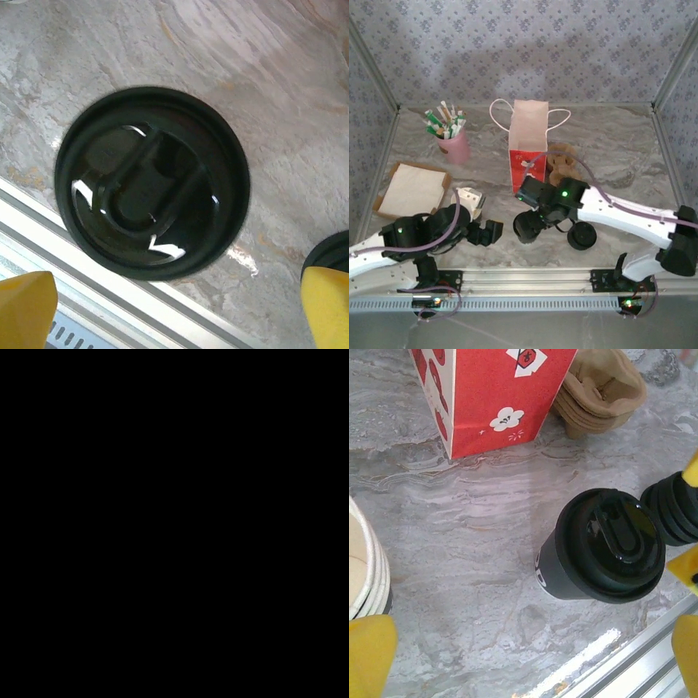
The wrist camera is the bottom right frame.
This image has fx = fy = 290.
Q: Where is the red-and-white paper bag at pixel (491, 393) relative to my fingertips, in my own frame? Use a full sentence.
A: To land the fingertips on the red-and-white paper bag at pixel (491, 393), translate the gripper 1.5 inches to the left, 2.7 inches up and 8.0 inches forward.
